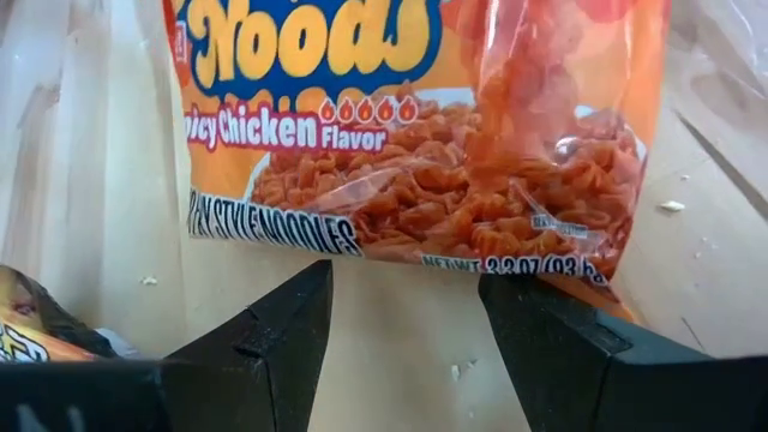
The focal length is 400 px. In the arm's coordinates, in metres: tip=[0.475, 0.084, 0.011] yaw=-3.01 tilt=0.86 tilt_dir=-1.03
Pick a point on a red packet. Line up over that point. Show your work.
Red packet: pixel (419, 132)
Where the gripper would land: (419, 281)
Offset right in the picture ≈ 0.015 m
Offset up in the picture ≈ 0.020 m
Picture right, in the arm's axes = (cos(yaw), sin(yaw)) = (cos(-3.01), sin(-3.01)) = (-0.991, -0.131)
Picture up, in the arm's axes = (-sin(yaw), cos(yaw)) = (0.131, -0.991)
Move = offset right × picture right + offset up × picture up = 0.015 × (-0.991, -0.131) + 0.020 × (0.131, -0.991) = (-0.012, -0.022) m
Target = tip + move = (0.475, 0.084) + (-0.012, -0.022) = (0.463, 0.062) m
Distance to move = √((-0.012)² + (-0.022)²) = 0.025 m
Already lined up (within 0.02 m)? 0.025 ≥ 0.02, so no
